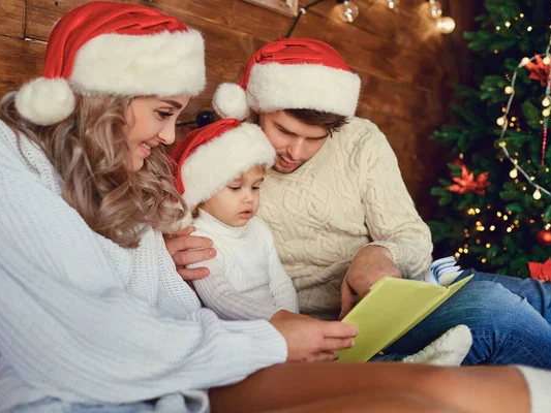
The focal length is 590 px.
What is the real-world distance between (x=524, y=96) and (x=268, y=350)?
7.68ft

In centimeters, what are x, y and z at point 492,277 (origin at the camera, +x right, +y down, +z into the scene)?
(76, 25, 208)

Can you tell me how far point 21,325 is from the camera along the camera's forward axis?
1.01m

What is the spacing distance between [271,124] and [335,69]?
0.25 meters

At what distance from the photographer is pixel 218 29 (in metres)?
2.30

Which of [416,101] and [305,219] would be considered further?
[416,101]

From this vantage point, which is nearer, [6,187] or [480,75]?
[6,187]

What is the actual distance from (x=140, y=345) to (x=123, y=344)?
3 cm

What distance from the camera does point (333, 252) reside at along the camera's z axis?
191cm

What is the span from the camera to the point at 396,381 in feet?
3.24

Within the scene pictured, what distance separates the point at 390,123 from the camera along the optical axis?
11.0ft

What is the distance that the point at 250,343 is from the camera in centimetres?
111

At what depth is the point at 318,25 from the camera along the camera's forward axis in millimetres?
2784

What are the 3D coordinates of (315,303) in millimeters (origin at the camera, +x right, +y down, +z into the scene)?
(129, 310, 1906)

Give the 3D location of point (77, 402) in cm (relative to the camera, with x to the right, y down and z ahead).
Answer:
(-35, 34, 103)

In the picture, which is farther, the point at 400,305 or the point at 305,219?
the point at 305,219

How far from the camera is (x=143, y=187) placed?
1.43m

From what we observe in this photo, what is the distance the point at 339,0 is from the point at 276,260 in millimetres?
1621

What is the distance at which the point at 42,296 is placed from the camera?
102 centimetres

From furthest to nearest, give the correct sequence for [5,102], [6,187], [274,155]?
1. [274,155]
2. [5,102]
3. [6,187]

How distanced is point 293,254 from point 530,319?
0.72m

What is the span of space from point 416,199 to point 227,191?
2172mm

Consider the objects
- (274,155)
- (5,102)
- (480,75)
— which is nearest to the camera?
(5,102)
